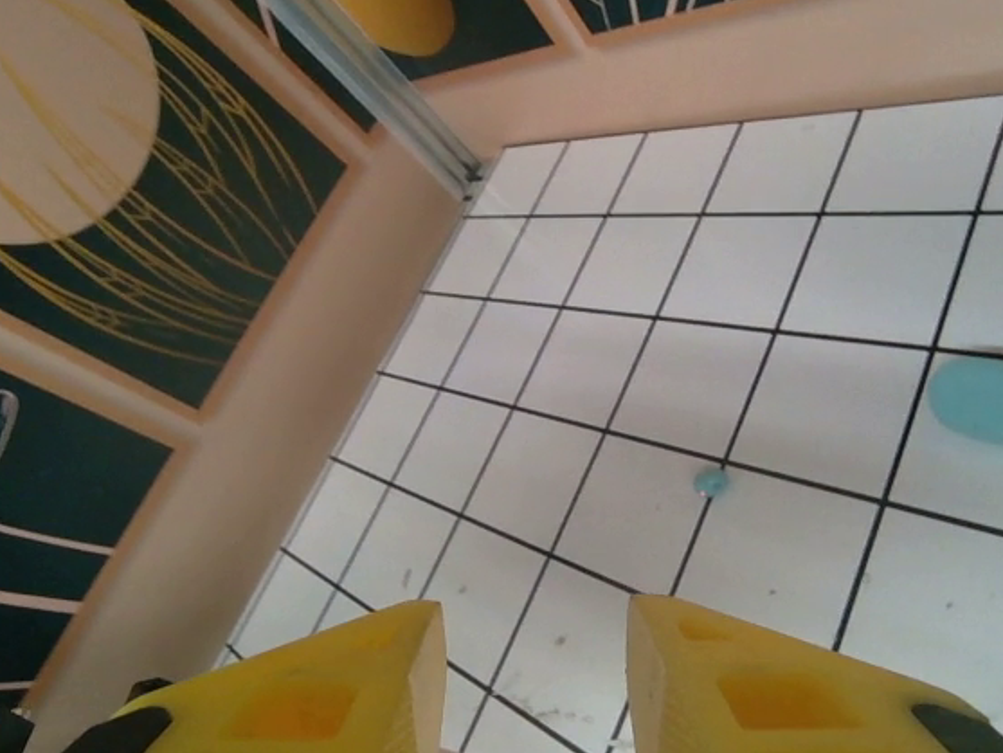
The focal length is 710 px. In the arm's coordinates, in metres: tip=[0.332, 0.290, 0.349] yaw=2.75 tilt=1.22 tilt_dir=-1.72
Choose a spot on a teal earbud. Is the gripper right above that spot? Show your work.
Teal earbud: pixel (713, 485)
Where the gripper would land: below the image
Gap right in the image ~ -0.073 m
Gap up in the image ~ 0.198 m
Image right, in the arm's axes = (cos(yaw), sin(yaw)) = (cos(2.75), sin(2.75)) = (-0.924, 0.382)
Image up, in the arm's axes = (-sin(yaw), cos(yaw)) = (-0.382, -0.924)
Move = gap right * image right + gap up * image up = -0.073 * (-0.924, 0.382) + 0.198 * (-0.382, -0.924) = (-0.008, -0.211) m
Target = tip + move = (0.332, 0.290) + (-0.008, -0.211) = (0.324, 0.079) m
Length of the move = sqrt((-0.008)**2 + (-0.211)**2) = 0.211 m
Lined up (within 0.02 m)? 0.211 >= 0.02, so no
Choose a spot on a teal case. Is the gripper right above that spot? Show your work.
Teal case: pixel (993, 400)
Where the gripper would land: below the image
Gap right in the image ~ 0.087 m
Gap up in the image ~ 0.187 m
Image right, in the arm's axes = (cos(yaw), sin(yaw)) = (cos(2.75), sin(2.75)) = (-0.924, 0.382)
Image up, in the arm's axes = (-sin(yaw), cos(yaw)) = (-0.382, -0.924)
Move = gap right * image right + gap up * image up = 0.087 * (-0.924, 0.382) + 0.187 * (-0.382, -0.924) = (-0.152, -0.140) m
Target = tip + move = (0.332, 0.290) + (-0.152, -0.140) = (0.180, 0.150) m
Length of the move = sqrt((-0.152)**2 + (-0.140)**2) = 0.207 m
Lined up (within 0.02 m)? 0.207 >= 0.02, so no
